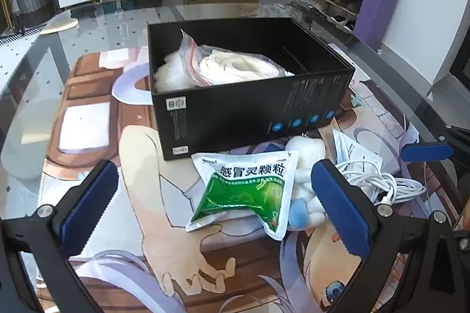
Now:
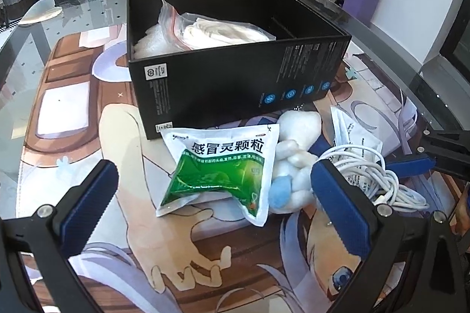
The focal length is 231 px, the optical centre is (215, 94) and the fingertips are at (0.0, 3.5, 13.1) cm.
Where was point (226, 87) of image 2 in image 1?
[238, 117]
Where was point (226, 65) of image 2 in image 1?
[238, 99]
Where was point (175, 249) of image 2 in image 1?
[185, 258]
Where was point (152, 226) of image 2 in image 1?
[165, 237]
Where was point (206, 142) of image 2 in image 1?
[233, 166]
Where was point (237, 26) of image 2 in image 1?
[249, 57]
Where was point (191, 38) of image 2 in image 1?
[207, 71]
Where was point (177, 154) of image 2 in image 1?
[206, 177]
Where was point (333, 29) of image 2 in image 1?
[338, 62]
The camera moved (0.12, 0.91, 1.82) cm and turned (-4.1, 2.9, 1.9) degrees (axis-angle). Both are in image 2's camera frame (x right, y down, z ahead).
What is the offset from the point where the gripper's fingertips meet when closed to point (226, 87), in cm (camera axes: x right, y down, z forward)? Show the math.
In image 1: (238, 117)
Lens distortion: small
Without the rotation = (238, 117) rotated by (4.1, -2.9, -1.9) degrees = (227, 100)
Parallax in y = 100 − 87 = 13 px
Pixels from centre = 100 − 94 = 6 px
Depth = (focal length × move down − pixels from centre × move ahead) ÷ parallax = (231 × 0.91 − 6 × 1.82) ÷ 13 = (210.21 − 10.92) ÷ 13 = 199.29 ÷ 13 = 15.3 cm
Right of the camera = (x − centre x) × depth ÷ focal length = (226 − 215) × 15.3 ÷ 231 = 0.7 cm
Down from the camera = (y − centre y) × depth ÷ focal length = (87 − 94) × 15.3 ÷ 231 = -0.5 cm
From the fingertips = (right, down, depth) − fingertips = (0.7, -0.5, 15.3) − (0.0, 3.5, 13.1) = (0.7, -4.0, 2.2) cm
If I closed now, would that point be between the fingertips? no
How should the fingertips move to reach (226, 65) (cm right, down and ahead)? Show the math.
In image 1: (238, 99)
Lens distortion: small
Without the rotation = (238, 99) rotated by (4.1, -2.9, -1.9) degrees = (226, 82)
Parallax in y = 82 − 65 = 17 px
Pixels from centre = 82 − 94 = -12 px
Depth = (focal length × move down − pixels from centre × move ahead) ÷ parallax = (231 × 0.91 − (-12) × 1.82) ÷ 17 = (210.21 − (-21.84)) ÷ 17 = 232.05 ÷ 17 = 13.7 cm
Right of the camera = (x − centre x) × depth ÷ focal length = (226 − 215) × 13.7 ÷ 231 = 0.7 cm
Down from the camera = (y − centre y) × depth ÷ focal length = (65 − 94) × 13.7 ÷ 231 = -1.7 cm
From the fingertips = (right, down, depth) − fingertips = (0.7, -1.7, 13.7) − (0.0, 3.5, 13.1) = (0.7, -5.2, 0.6) cm
If I closed now, would that point be between the fingertips? no
